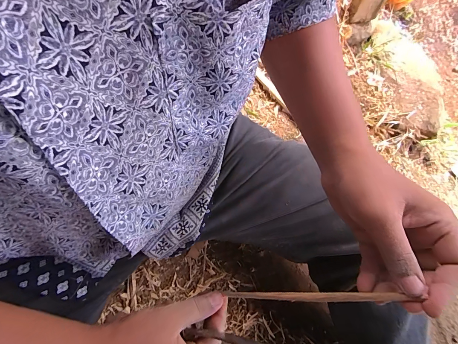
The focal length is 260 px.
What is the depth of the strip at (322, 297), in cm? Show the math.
Edges: (227, 297), (411, 298)
Real size ≈ 17.9 cm
Apparent size = √((411 − 227)² + (298 − 297)²) = 184 px
Distance from the camera = focal length × real size ÷ apparent size = 260 × 17.9 ÷ 184 = 25.3 cm
